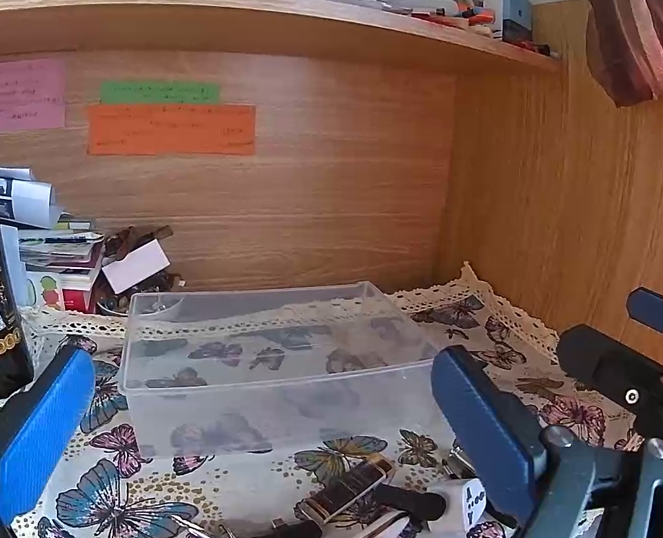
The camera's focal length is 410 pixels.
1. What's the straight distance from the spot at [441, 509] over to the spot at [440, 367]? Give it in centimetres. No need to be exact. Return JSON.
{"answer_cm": 18}
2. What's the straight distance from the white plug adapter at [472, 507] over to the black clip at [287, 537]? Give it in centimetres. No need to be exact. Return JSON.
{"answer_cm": 12}
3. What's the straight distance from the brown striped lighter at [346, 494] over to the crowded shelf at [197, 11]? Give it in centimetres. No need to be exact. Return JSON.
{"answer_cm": 36}
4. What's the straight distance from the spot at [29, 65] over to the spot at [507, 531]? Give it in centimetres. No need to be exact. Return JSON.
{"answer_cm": 65}
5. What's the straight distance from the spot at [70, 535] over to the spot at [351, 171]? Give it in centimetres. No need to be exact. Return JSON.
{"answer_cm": 52}
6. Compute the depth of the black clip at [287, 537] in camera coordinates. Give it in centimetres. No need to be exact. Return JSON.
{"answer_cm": 22}
